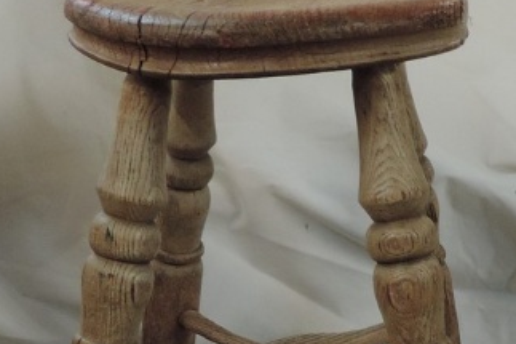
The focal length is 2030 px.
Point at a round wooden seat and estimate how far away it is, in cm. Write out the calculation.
Position in the image: (261, 21)
Edge pixels: (75, 24), (465, 18)
Apparent size = √((465 - 75)² + (24 - 18)²) = 390 px
True size ≈ 26.4 cm
Depth = focal length × true size / apparent size = 2030 × 26.4 / 390 = 137.4 cm
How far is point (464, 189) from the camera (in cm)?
192.9
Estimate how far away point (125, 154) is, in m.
1.420
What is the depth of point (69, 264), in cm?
190.6
